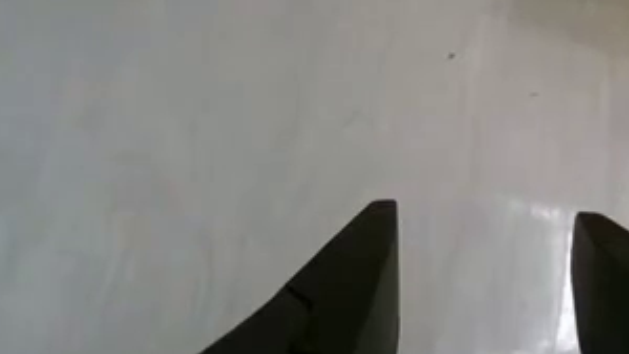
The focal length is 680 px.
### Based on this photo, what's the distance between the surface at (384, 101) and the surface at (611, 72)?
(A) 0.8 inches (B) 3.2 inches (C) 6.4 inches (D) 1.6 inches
B

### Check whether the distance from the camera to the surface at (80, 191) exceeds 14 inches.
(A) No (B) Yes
A

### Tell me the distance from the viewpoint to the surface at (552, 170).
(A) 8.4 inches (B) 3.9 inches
A

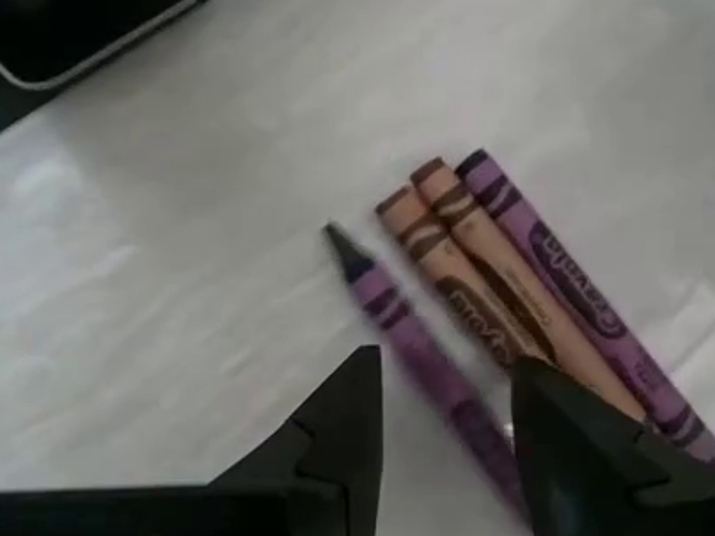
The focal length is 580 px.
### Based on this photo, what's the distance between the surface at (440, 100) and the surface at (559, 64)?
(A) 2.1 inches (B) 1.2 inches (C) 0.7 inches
B

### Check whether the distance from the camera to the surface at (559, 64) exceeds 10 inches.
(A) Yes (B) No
B

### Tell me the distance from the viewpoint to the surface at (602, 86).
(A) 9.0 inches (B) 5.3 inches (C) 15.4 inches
B

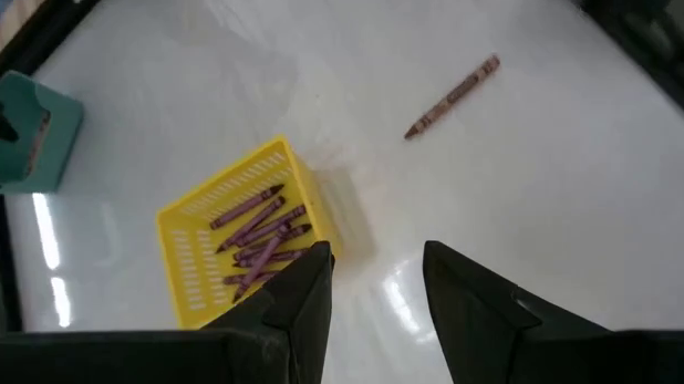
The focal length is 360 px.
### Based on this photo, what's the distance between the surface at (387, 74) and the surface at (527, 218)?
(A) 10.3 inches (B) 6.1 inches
B

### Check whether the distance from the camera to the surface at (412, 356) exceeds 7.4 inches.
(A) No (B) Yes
B

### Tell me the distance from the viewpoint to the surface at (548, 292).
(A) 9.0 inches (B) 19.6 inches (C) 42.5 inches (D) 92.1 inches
A

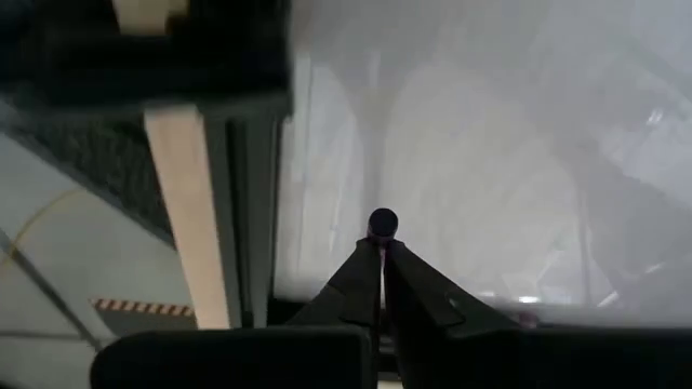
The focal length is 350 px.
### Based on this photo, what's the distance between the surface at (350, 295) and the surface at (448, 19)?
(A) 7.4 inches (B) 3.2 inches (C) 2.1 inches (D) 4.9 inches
B

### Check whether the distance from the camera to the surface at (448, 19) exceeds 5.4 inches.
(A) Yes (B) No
B

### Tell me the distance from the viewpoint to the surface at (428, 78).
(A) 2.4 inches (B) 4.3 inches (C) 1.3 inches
B

